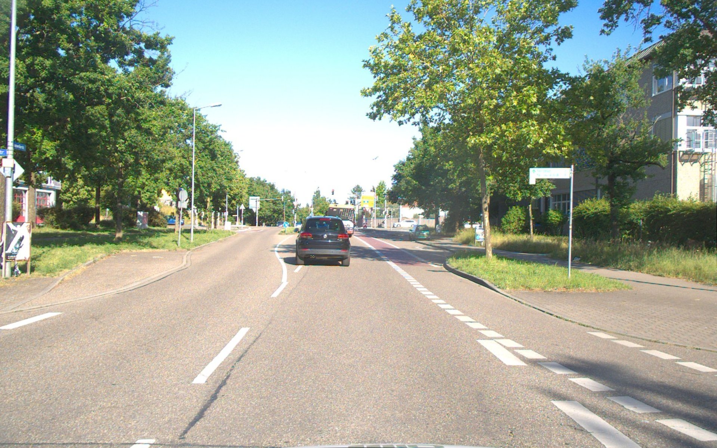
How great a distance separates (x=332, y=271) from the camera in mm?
18346

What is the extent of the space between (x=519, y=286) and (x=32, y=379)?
1129cm

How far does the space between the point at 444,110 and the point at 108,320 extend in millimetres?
14924

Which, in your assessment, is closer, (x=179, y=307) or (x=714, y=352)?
(x=714, y=352)

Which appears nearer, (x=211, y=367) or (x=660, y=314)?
(x=211, y=367)

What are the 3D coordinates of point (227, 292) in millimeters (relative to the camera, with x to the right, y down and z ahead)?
(-2957, 1484, 13048)

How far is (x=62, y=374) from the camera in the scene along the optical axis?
6.12m

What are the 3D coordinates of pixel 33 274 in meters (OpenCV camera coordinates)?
(-8.18, 1.27, 14.89)

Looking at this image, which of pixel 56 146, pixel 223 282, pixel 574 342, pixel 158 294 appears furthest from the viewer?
pixel 56 146

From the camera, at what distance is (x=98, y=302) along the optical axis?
37.5 feet

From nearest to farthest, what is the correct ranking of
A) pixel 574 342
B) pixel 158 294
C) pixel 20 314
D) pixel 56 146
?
pixel 574 342 < pixel 20 314 < pixel 158 294 < pixel 56 146

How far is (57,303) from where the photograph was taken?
36.7 ft

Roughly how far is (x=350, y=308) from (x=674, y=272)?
11.5 meters

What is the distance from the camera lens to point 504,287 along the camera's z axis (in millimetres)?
14700

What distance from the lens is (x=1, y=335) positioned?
319 inches

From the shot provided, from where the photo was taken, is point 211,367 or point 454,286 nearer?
point 211,367

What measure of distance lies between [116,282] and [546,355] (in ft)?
35.8

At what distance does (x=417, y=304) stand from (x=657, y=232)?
69.8ft

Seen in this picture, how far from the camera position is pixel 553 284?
580 inches

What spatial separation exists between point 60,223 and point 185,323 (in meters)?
41.7

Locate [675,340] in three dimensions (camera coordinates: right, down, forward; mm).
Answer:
(4457, 1643, 8642)

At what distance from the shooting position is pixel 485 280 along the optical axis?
15.9m

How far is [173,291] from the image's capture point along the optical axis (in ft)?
43.0
